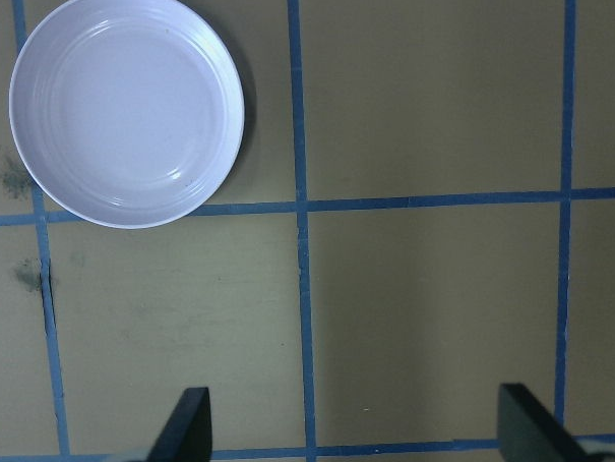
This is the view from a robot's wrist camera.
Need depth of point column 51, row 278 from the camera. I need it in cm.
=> 44.0 cm
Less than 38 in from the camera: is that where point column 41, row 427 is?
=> Yes
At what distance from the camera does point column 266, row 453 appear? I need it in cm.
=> 45.9 cm
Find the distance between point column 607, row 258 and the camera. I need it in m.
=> 0.426 m
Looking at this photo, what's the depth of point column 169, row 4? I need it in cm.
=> 38.7 cm
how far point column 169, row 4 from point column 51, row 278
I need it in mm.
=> 267 mm
